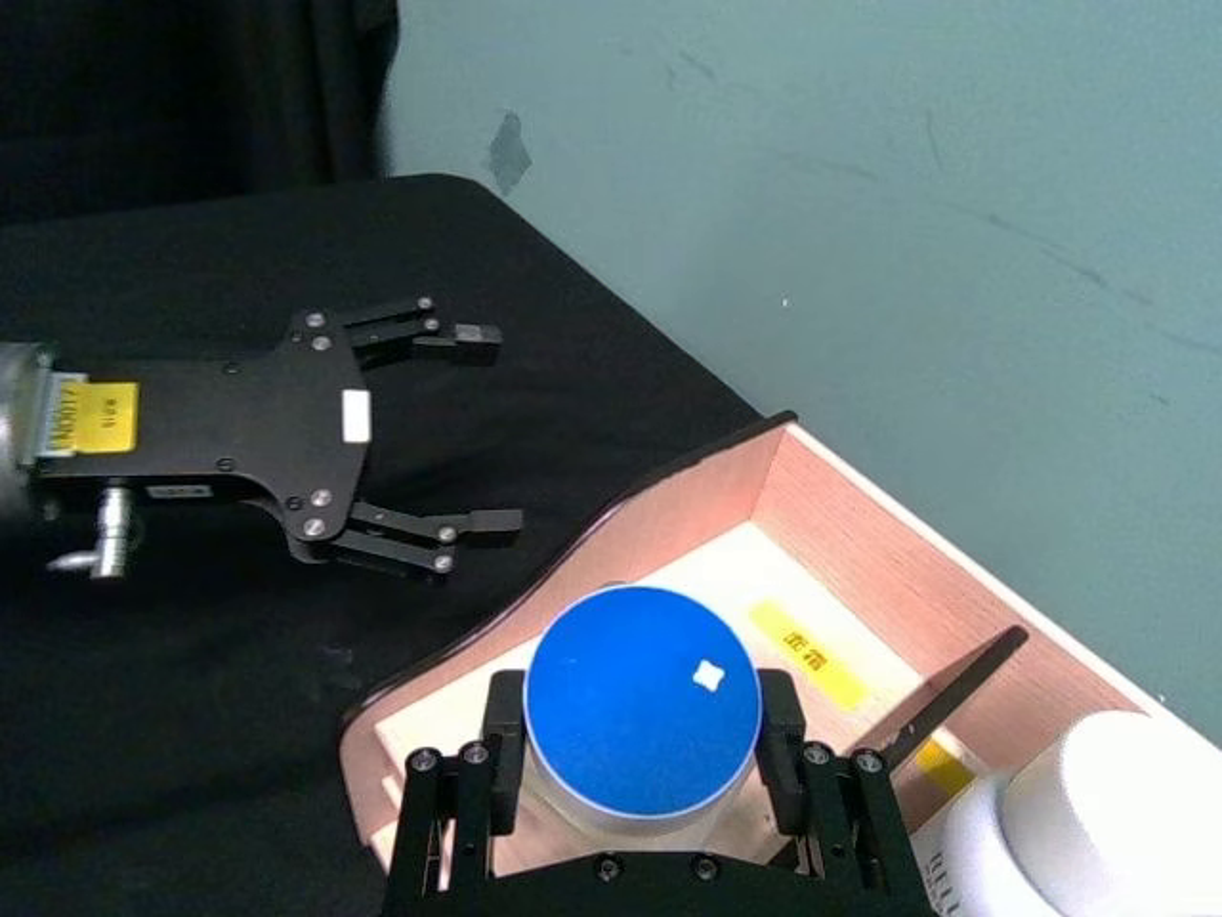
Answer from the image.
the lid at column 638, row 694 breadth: 0.046 metres
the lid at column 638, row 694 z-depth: 0.147 metres
